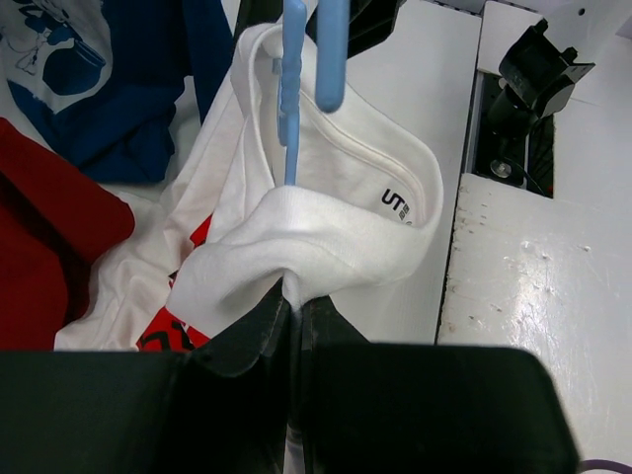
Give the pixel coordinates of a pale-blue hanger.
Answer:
[289, 99]

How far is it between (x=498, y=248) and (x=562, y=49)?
0.228 m

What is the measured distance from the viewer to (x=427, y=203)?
193 mm

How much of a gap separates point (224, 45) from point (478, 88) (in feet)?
1.315

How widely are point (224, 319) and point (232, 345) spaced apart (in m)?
0.067

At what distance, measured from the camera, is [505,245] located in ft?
1.573

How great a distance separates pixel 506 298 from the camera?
44.9cm

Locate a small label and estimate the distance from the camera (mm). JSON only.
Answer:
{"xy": [393, 202], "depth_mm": 200}

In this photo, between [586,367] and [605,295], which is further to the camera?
[605,295]

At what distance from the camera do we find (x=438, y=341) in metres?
0.422

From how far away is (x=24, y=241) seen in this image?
0.305m

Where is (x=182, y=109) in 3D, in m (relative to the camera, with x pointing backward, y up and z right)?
(-0.513, 0.179, -0.174)

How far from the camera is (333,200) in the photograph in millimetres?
123

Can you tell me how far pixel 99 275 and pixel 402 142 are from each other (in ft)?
1.118

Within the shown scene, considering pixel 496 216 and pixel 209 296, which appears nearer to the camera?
pixel 209 296

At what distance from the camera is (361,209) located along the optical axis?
0.127 metres

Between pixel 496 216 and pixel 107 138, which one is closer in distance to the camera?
pixel 107 138

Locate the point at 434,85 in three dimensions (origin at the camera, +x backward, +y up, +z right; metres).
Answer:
(-0.581, 0.239, 0.186)

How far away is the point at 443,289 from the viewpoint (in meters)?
0.452
